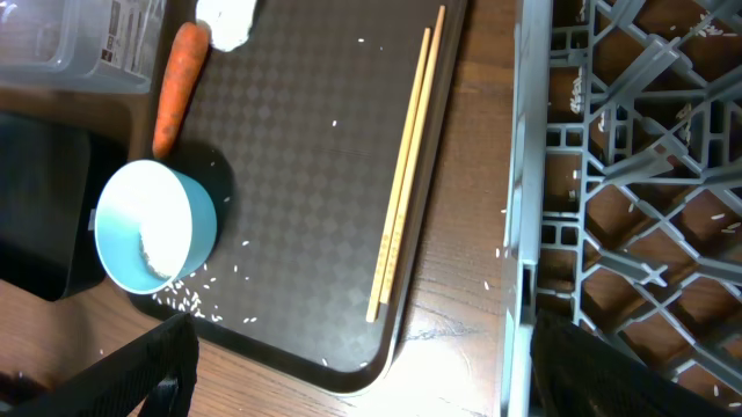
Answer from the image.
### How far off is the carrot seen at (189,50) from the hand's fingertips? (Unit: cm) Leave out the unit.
35.9

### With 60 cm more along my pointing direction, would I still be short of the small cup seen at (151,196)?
No.

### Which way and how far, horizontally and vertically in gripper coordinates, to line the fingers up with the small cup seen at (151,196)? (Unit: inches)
8.5 left, then 2.9 down

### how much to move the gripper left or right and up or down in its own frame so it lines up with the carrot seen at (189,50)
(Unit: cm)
17.1 left, then 5.9 up

